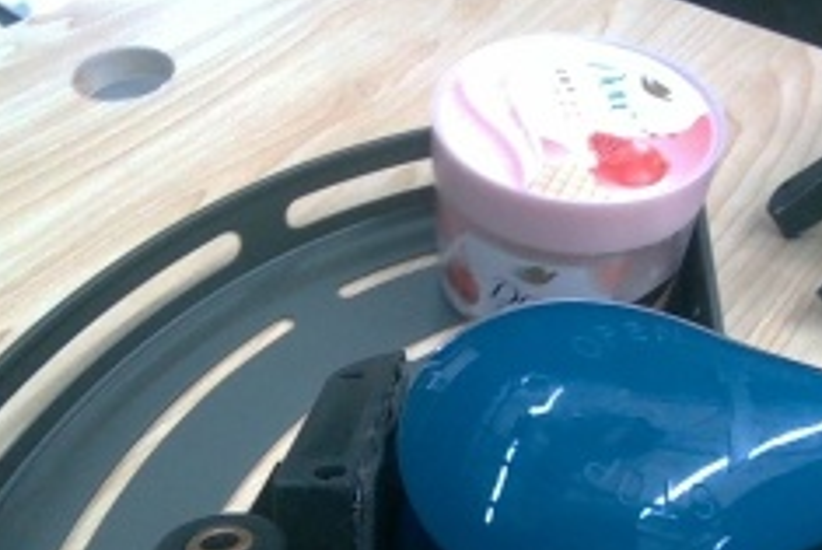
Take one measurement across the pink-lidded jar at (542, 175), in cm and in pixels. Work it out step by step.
True size ≈ 8.6 cm
Endpoints: (435, 175), (711, 175)
Apparent size = 711 - 435 = 276 px
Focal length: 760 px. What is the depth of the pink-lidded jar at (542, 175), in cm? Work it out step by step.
Depth = focal length · true size / apparent size = 760 · 8.6 / 276 = 23.7 cm
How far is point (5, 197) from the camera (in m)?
0.324
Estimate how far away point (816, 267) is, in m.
0.314
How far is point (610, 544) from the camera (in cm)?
7.3
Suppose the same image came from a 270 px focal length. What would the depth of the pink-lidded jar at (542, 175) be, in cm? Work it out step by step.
Depth = focal length · true size / apparent size = 270 · 8.6 / 276 = 8.4 cm
